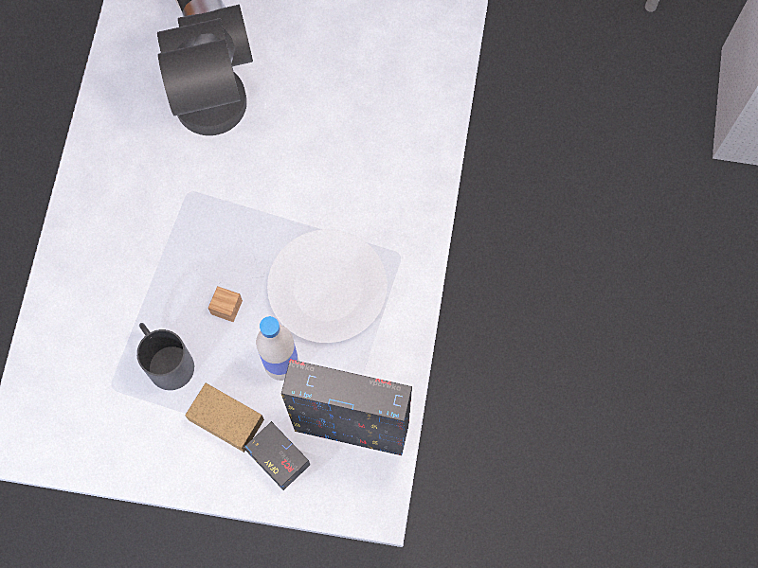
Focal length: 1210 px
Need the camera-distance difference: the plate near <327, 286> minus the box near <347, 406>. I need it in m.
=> 0.35
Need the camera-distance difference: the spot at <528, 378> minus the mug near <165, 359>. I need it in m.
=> 0.63
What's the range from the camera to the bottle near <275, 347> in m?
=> 1.90
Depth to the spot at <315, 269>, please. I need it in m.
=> 2.11
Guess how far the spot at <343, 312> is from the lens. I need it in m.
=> 2.09
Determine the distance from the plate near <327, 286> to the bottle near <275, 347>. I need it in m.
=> 0.24
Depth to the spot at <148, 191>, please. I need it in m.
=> 2.16
